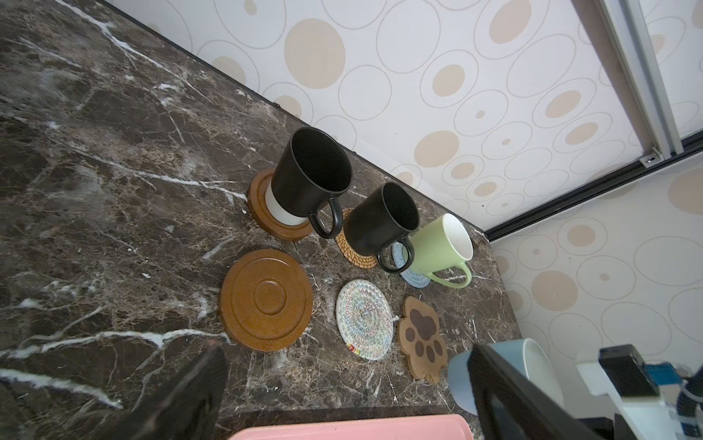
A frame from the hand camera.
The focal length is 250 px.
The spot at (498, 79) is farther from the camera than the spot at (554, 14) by 79 mm.
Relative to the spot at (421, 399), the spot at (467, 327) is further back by 148 mm.
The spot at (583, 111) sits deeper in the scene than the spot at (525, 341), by 226 mm.
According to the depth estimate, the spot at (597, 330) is 599 mm from the camera.
